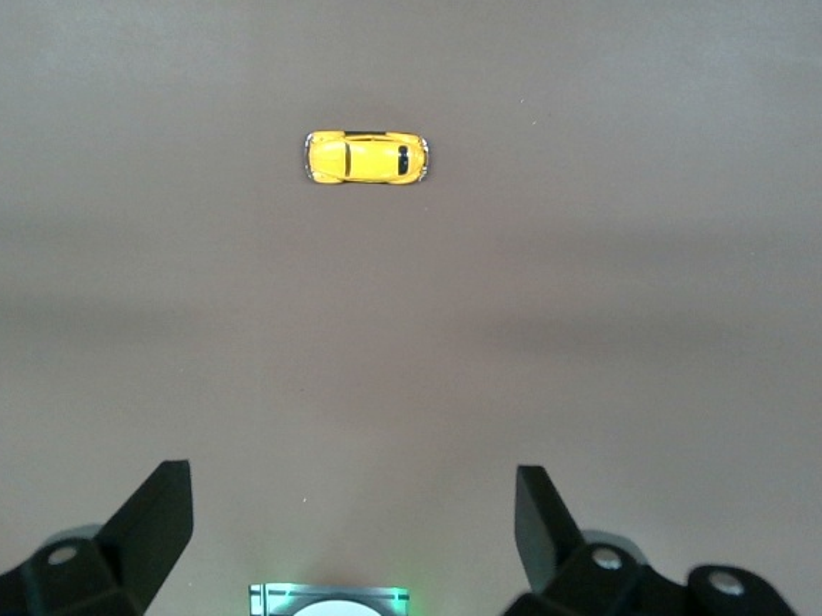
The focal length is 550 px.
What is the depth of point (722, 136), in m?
0.517
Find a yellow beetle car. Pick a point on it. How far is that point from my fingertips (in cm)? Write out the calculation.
Where the fingertips would meet: at (358, 476), depth ~ 16.4 cm
Yellow beetle car: at (338, 156), depth ~ 49.3 cm
Forward = object depth - fingertip depth = 49.3 - 16.4 = 32.9 cm
Right of the fingertips ~ -3.9 cm
Down from the fingertips ~ -16.7 cm
Straight-line distance = sqrt(forward**2 + right**2 + down**2) = sqrt(32.9**2 + (-3.9)**2 + (-16.7)**2) = 37.1 cm
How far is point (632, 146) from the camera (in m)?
0.520
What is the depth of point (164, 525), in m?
0.134
